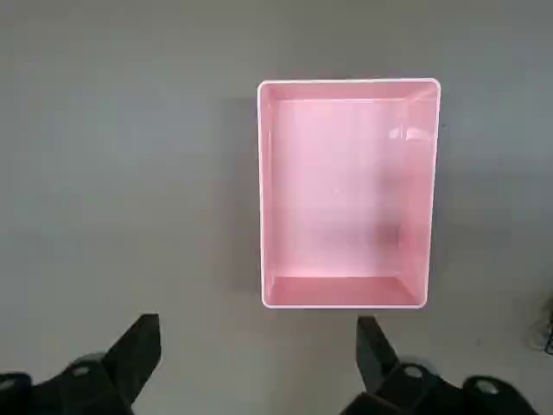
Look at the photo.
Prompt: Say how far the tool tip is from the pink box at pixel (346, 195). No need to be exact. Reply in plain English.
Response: From the fingertips, the distance to the pink box at pixel (346, 195) comes to 17 inches.

